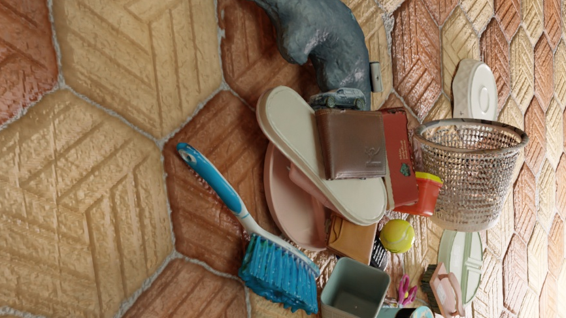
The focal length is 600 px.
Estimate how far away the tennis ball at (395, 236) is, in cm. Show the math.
Edges: (379, 235), (415, 235)
Real size parallel to the image plane ~ 6.6 cm
Size in pixels = 415 - 379 = 36 px
Depth = focal length * real size / size in pixels = 600 * 6.6 / 36 = 110.0 cm
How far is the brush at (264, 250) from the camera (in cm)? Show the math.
Edges: (176, 149), (316, 287)
Real size parallel to the image plane ~ 26.4 cm
Size in pixels = sqrt((316 - 176)**2 + (287 - 149)**2) = 197 px
Depth = focal length * real size / size in pixels = 600 * 26.4 / 197 = 80.4 cm
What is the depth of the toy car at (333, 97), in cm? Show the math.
Edges: (308, 99), (365, 99)
Real size parallel to the image plane ~ 8.2 cm
Size in pixels = 365 - 308 = 57 px
Depth = focal length * real size / size in pixels = 600 * 8.2 / 57 = 86.3 cm
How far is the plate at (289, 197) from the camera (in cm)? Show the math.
Edges: (263, 167), (325, 250)
Real size parallel to the image plane ~ 16.1 cm
Size in pixels = sqrt((325 - 263)**2 + (250 - 167)**2) = 104 px
Depth = focal length * real size / size in pixels = 600 * 16.1 / 104 = 92.9 cm
